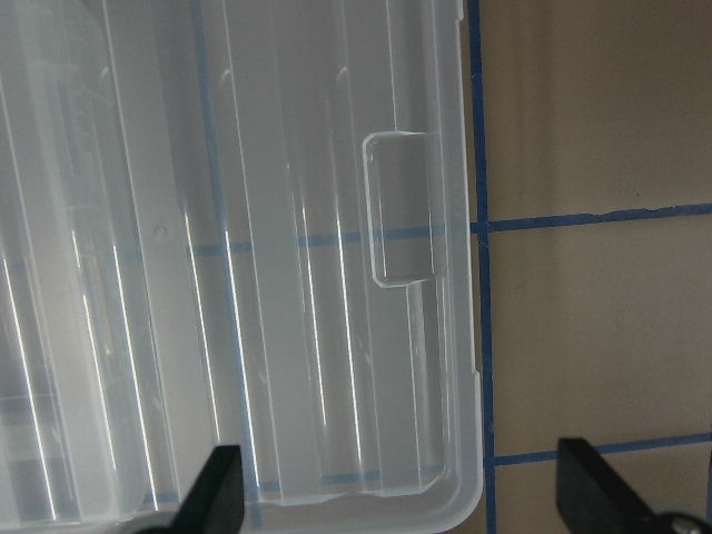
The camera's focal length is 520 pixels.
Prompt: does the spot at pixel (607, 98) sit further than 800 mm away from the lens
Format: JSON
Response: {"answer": false}

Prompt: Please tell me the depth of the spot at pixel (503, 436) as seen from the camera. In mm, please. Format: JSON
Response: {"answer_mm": 520}

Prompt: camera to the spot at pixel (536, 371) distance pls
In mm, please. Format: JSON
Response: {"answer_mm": 510}

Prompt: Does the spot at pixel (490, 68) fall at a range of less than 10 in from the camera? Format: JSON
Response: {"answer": false}

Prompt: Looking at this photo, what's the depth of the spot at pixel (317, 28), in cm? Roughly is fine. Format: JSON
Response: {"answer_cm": 40}

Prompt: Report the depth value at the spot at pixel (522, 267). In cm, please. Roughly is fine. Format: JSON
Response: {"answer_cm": 49}

